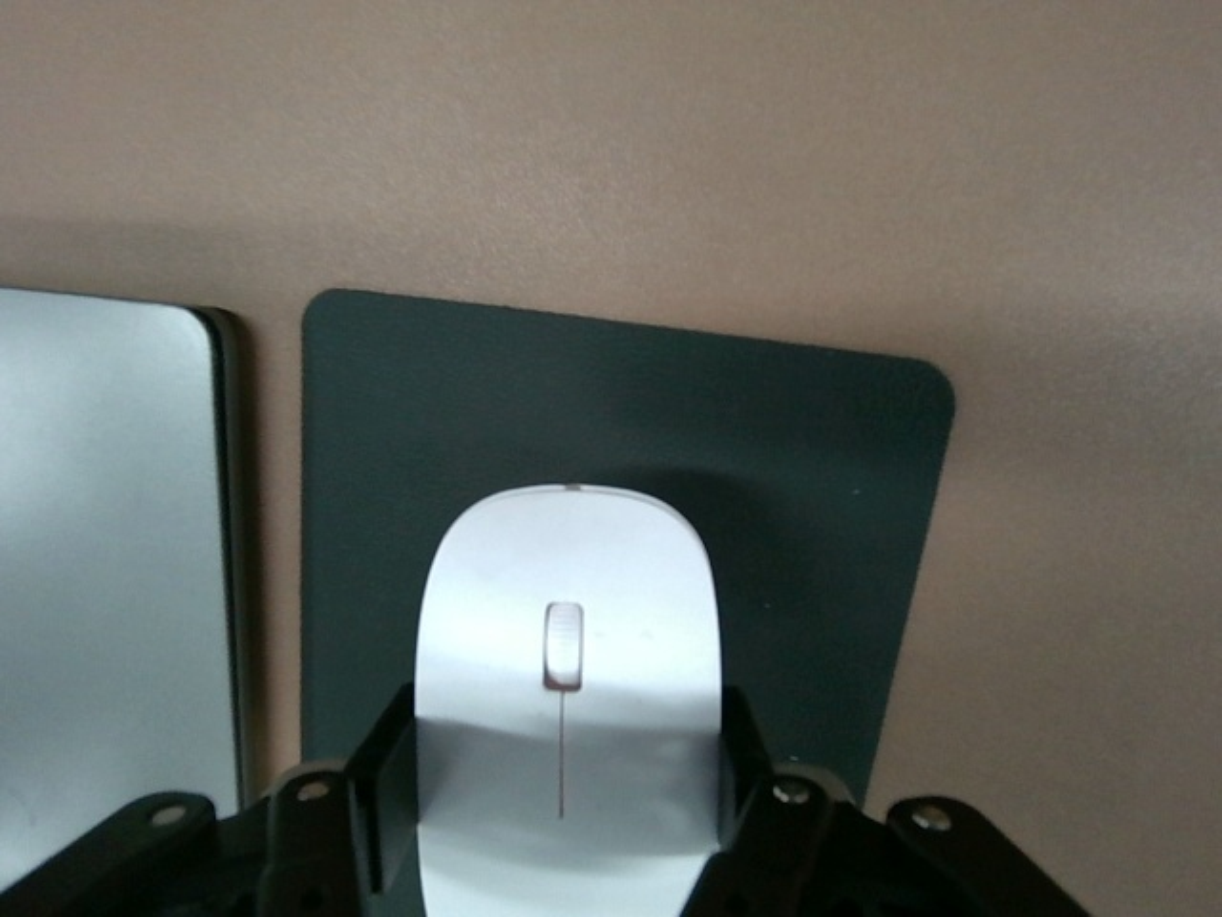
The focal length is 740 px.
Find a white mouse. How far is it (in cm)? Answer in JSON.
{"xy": [569, 644], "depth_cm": 12.8}
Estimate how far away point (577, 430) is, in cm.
18.6
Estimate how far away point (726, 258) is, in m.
0.171
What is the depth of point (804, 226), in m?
0.167
